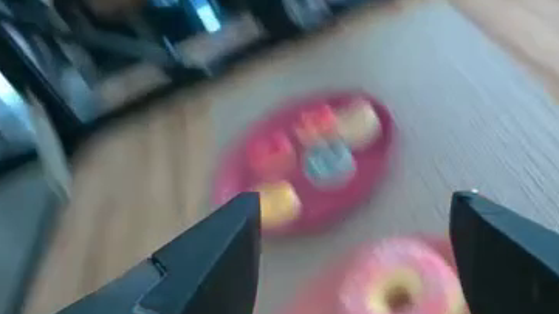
Query: Tell me how far into the scene the point at <319, 44> sits, measured from the camera. Answer in inches. Digits only.
Result: 28.9
Query: Tell me how far into the scene the point at <474, 81> sits, measured from the camera. Answer in inches. Digits only.
Result: 20.0
Query: Tell me how far into the scene the point at <253, 45> sits, measured from the camera. Answer in inches. Digits only.
Result: 30.3
